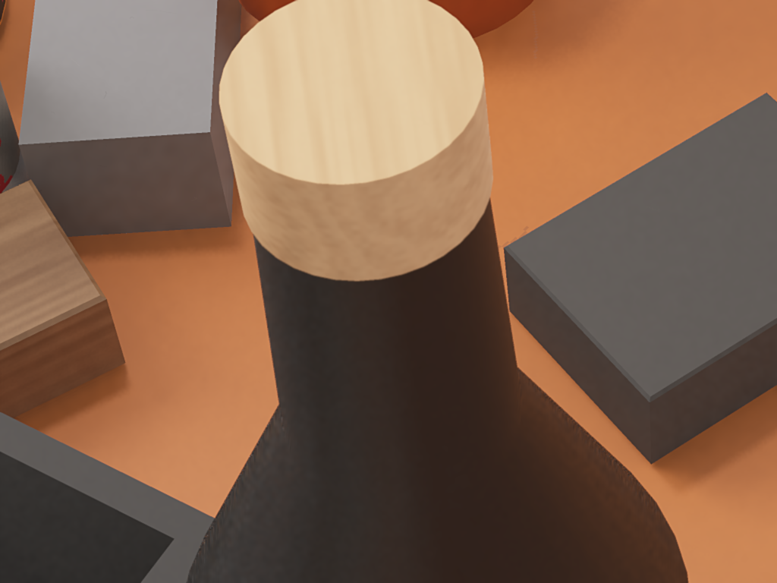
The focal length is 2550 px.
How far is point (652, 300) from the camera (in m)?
0.61
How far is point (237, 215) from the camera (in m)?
0.67
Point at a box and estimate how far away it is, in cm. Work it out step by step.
Location: (665, 284)
Opposite edges: (625, 176), (756, 398)
Size in the image = √((756 − 625)² + (398 − 176)²) = 258 px
Real size ≈ 6.4 cm
Depth = focal length × real size / size in the image = 2550 × 6.4 / 258 = 63.3 cm
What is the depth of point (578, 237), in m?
0.62
